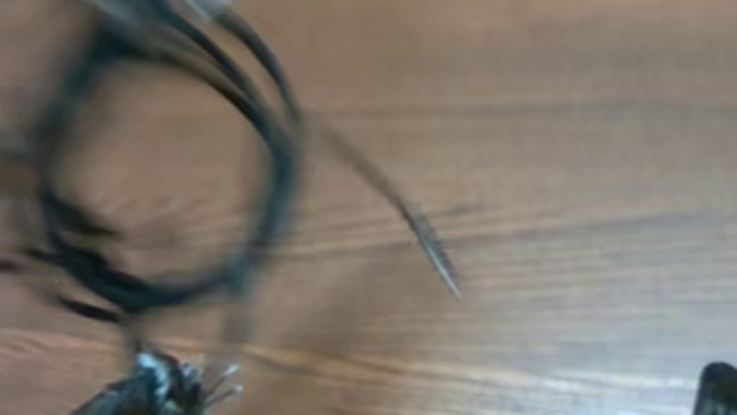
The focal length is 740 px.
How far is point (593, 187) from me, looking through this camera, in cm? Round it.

55 centimeters

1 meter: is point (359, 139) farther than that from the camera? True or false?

false

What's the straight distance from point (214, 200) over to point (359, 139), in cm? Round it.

13 centimeters

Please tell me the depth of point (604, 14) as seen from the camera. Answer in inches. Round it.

24 inches

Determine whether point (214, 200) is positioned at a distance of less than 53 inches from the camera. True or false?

true

